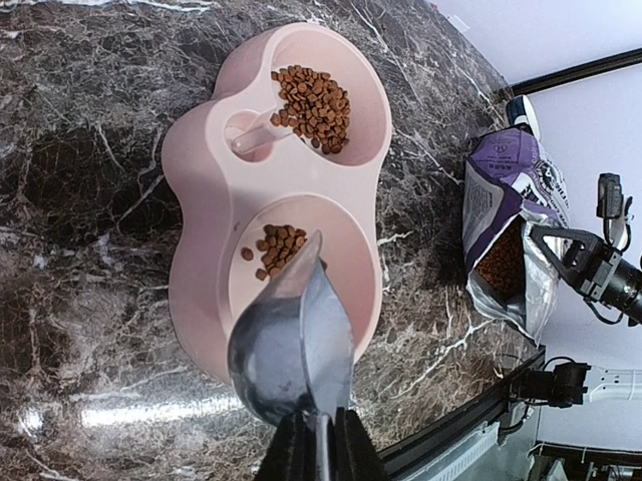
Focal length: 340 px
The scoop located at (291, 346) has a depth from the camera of 9.7 cm.
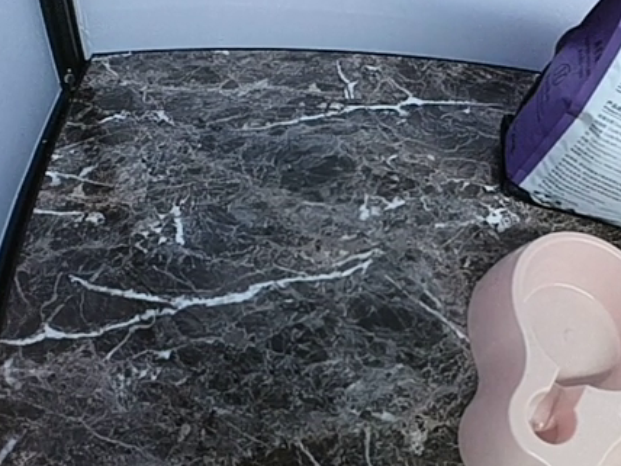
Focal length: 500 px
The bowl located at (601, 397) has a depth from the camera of 26.0 cm.
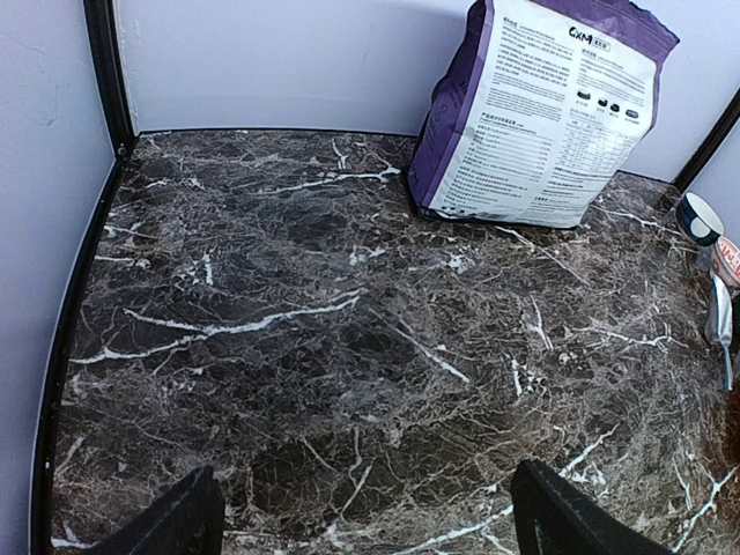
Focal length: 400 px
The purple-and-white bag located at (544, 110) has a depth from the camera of 34.3 cm.
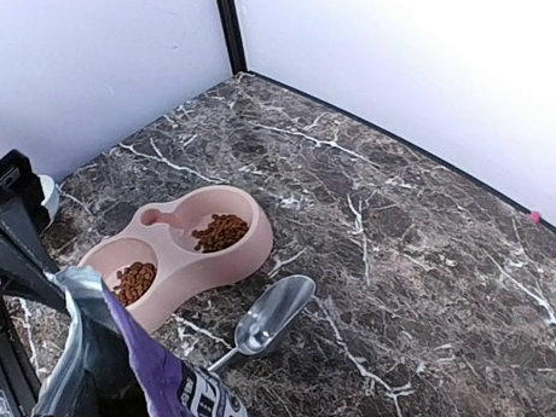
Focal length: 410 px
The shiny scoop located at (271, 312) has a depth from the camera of 48.0 cm.
